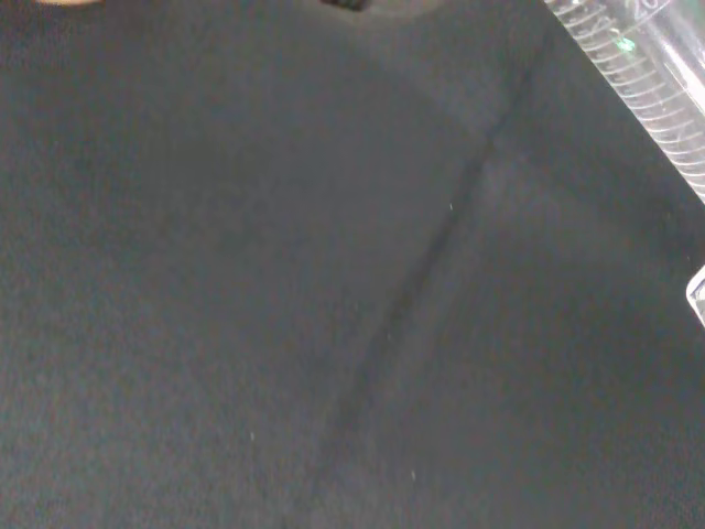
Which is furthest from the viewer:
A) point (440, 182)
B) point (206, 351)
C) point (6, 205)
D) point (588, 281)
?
point (588, 281)

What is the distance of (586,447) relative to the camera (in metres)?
0.324

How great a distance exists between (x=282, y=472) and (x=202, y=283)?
8.3 centimetres

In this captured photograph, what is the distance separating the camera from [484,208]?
302 millimetres

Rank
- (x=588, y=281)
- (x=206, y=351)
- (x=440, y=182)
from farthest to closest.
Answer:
(x=588, y=281), (x=440, y=182), (x=206, y=351)

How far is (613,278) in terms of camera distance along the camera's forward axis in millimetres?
327

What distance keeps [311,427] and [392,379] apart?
0.040 metres

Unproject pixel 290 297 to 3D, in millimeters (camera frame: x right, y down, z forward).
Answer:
(-27, 13, 273)

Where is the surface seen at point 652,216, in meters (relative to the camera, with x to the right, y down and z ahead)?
(0.146, -0.024, 0.333)

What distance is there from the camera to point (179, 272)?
0.258 meters

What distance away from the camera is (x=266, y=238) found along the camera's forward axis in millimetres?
269

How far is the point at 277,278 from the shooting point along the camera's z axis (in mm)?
271

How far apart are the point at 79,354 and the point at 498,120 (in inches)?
7.85

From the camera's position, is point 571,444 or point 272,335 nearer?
point 272,335

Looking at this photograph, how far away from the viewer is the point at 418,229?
291 millimetres

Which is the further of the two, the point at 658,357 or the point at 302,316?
the point at 658,357

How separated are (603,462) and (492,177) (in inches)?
5.83

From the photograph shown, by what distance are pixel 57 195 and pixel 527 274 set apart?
0.655ft

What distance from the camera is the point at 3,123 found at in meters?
0.236

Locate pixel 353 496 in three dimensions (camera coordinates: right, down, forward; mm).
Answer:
(-1, 97, 284)

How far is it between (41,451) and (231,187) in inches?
4.65

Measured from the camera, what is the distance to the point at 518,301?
31.0cm

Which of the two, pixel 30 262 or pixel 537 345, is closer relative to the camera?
pixel 30 262
